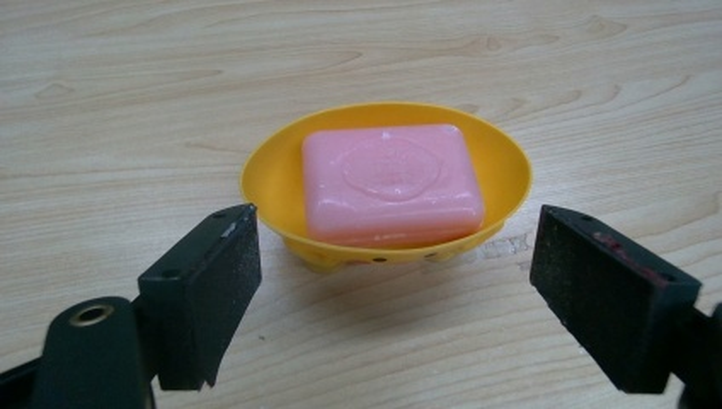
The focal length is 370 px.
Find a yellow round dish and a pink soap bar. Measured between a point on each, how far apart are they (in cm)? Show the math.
Yellow round dish: at (271, 174), depth ≈ 16.8 cm
Pink soap bar: at (389, 176), depth ≈ 15.9 cm
Gap across the image ≈ 5.3 cm
Depth gap = 16.8 − 15.9 = 0.9 cm
Total distance = √(gap across the image² + depth gap²) = √(5.3² + 0.9²) = 5.4 cm
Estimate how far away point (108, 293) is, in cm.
18.1
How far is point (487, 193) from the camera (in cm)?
17.5
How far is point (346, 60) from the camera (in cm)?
26.8
